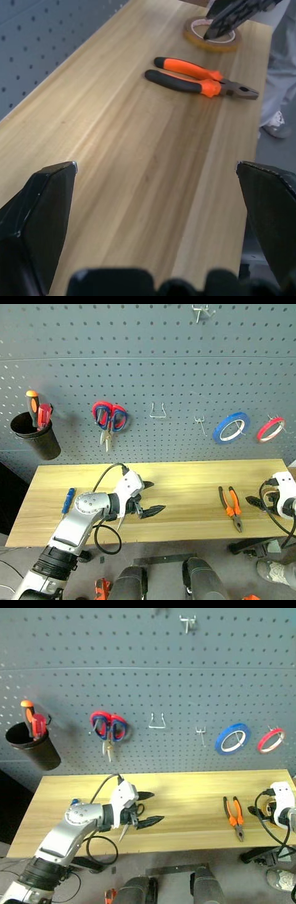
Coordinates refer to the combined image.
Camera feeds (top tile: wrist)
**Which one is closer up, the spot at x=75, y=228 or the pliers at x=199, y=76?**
spot at x=75, y=228

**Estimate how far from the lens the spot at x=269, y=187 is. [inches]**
3.3

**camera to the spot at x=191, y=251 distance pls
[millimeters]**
218

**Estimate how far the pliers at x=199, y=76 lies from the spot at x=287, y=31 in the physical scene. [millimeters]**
735

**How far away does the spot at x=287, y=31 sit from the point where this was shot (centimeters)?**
87.6

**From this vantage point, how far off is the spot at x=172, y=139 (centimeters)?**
29.1

